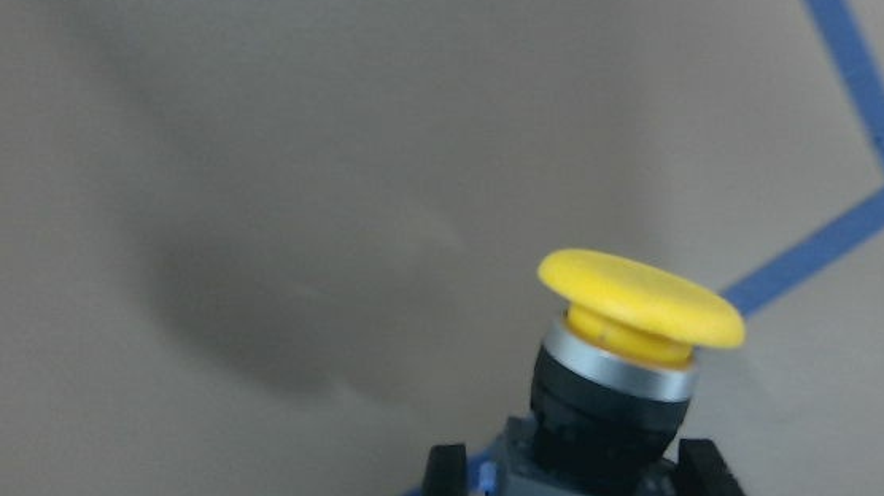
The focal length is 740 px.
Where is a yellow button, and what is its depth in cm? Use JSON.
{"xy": [644, 313], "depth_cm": 11.6}
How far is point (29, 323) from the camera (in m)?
0.169
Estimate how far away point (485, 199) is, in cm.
17.8
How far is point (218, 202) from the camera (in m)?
0.170
